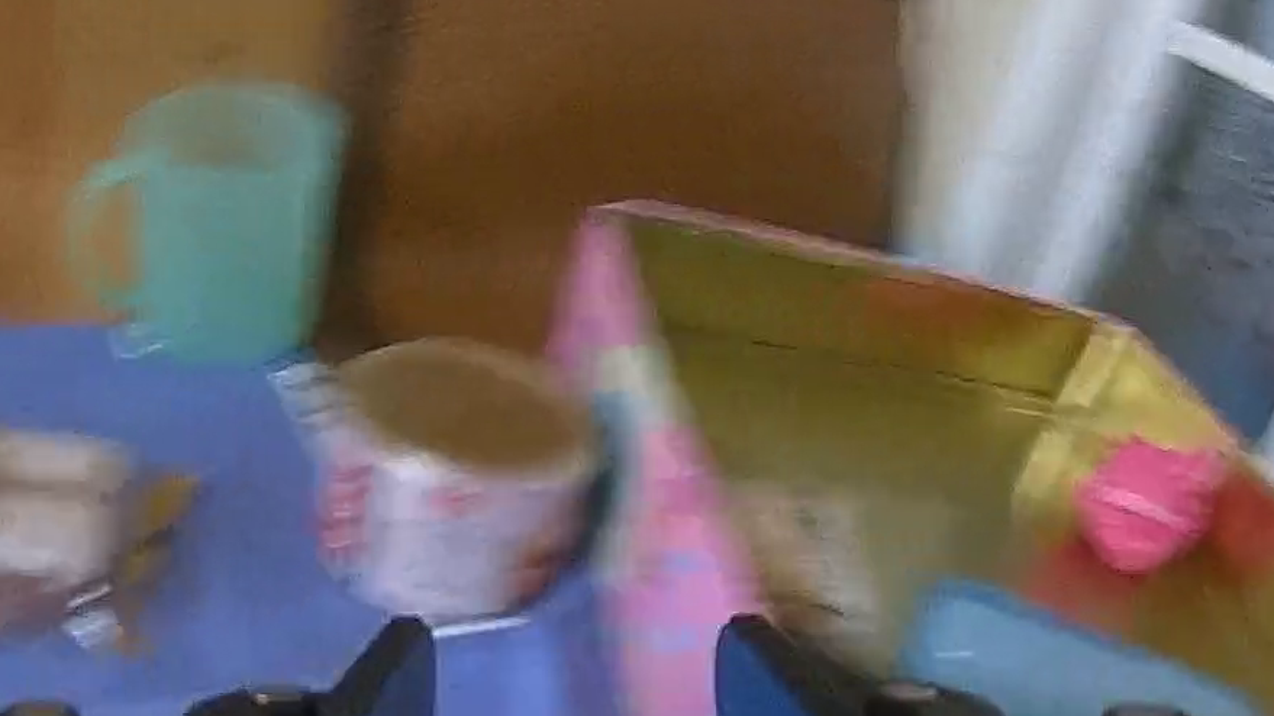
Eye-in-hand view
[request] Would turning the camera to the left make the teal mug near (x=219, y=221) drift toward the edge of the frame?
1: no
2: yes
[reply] 1: no
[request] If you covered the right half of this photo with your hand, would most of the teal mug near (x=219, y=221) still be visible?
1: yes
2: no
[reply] 1: yes
